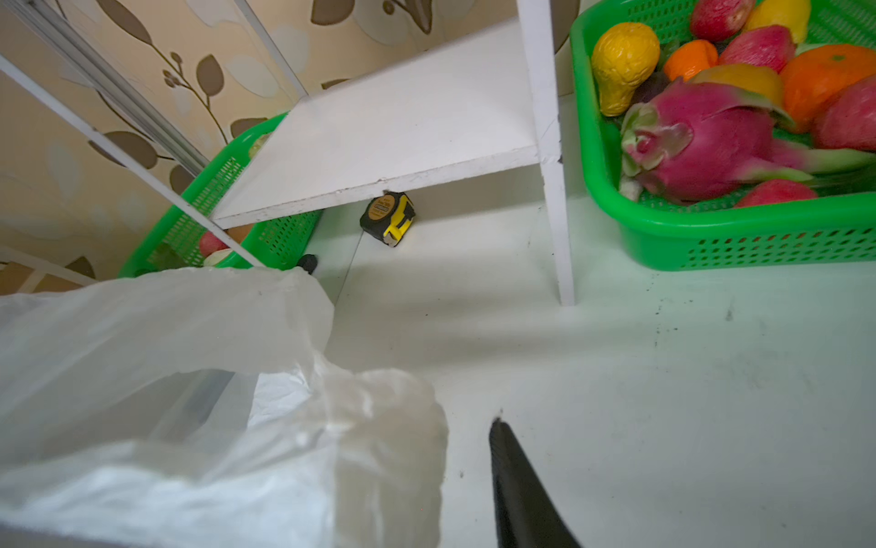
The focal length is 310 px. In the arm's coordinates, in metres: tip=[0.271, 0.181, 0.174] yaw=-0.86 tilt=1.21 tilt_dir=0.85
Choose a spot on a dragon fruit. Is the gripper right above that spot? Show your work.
Dragon fruit: pixel (698, 143)
Spot straight below the gripper: (526, 500)
Error right in the image ≈ 0.174 m
Error up in the image ≈ 0.188 m
Image right, in the arm's axes = (cos(yaw), sin(yaw)) = (cos(-0.86), sin(-0.86)) = (0.652, -0.758)
Image up, in the arm's axes = (-sin(yaw), cos(yaw)) = (0.758, 0.652)
Move = error right * image right + error up * image up = 0.174 * (0.652, -0.758) + 0.188 * (0.758, 0.652) = (0.256, -0.009) m
Goal = tip + move = (0.271, 0.181) + (0.256, -0.009) = (0.527, 0.172) m
Length of the move = sqrt(0.256^2 + (-0.009)^2) = 0.256 m
Lined up (within 0.02 m)? 0.256 >= 0.02, so no
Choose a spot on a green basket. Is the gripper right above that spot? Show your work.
Green basket: pixel (278, 238)
Spot straight below the gripper: (526, 500)
Error right in the image ≈ -0.275 m
Error up in the image ≈ 0.277 m
Image right, in the arm's axes = (cos(yaw), sin(yaw)) = (cos(-0.86), sin(-0.86)) = (0.652, -0.758)
Image up, in the arm's axes = (-sin(yaw), cos(yaw)) = (0.758, 0.652)
Move = error right * image right + error up * image up = -0.275 * (0.652, -0.758) + 0.277 * (0.758, 0.652) = (0.031, 0.389) m
Goal = tip + move = (0.271, 0.181) + (0.031, 0.389) = (0.302, 0.570) m
Length of the move = sqrt(0.031^2 + 0.389^2) = 0.390 m
Lined up (within 0.02 m)? 0.390 >= 0.02, so no
